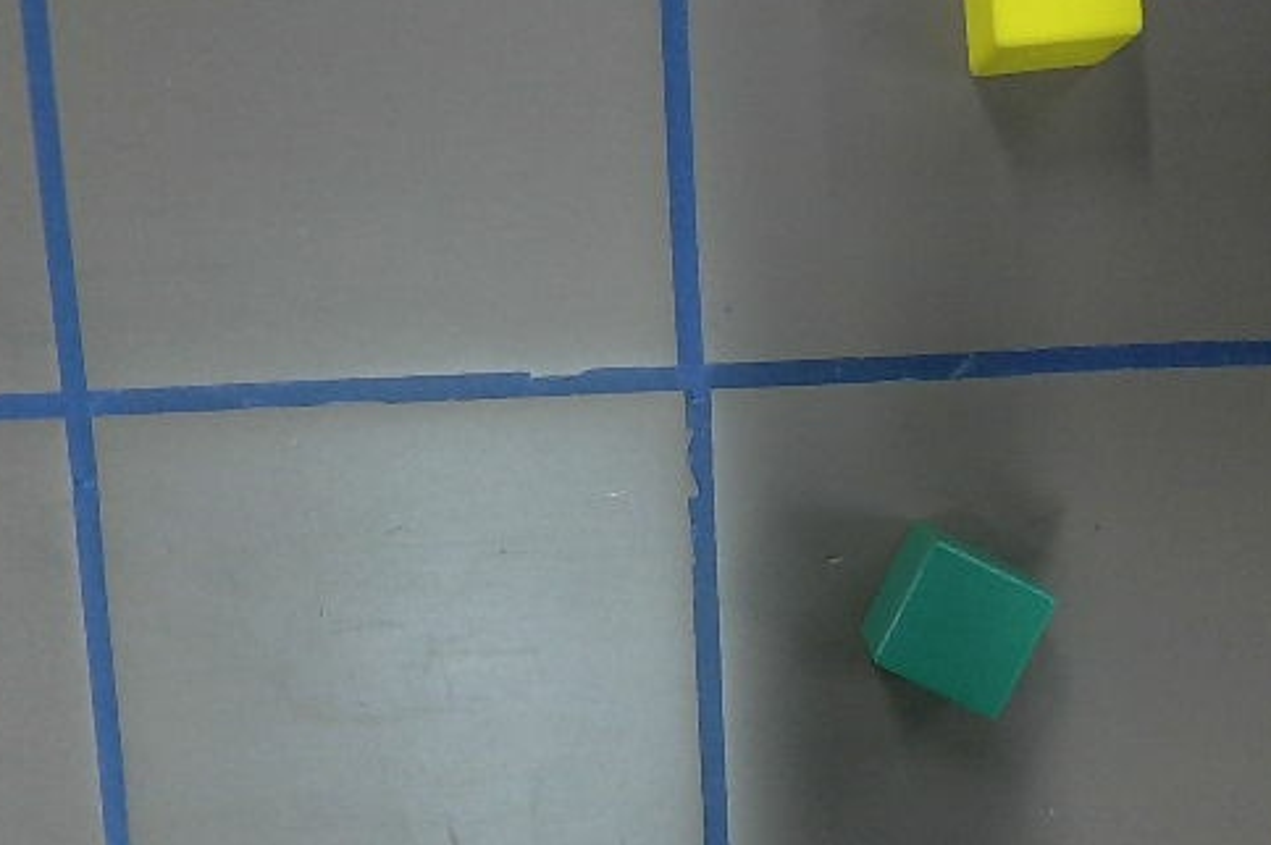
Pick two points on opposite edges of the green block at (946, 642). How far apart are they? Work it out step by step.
Physical size ≈ 5.6 cm
Edges: (923, 690), (989, 556)
Apparent size = √((989 − 923)² + (690 − 556)²) = 149 px
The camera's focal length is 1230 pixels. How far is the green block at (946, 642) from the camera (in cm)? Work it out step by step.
Depth = focal length × physical size / apparent size = 1230 × 5.6 / 149 = 46.2 cm
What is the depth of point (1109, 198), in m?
0.46
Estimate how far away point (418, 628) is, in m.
0.49
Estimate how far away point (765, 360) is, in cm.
47.7
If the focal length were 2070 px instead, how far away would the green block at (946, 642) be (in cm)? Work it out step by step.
Depth = focal length × physical size / apparent size = 2070 × 5.6 / 149 = 77.8 cm
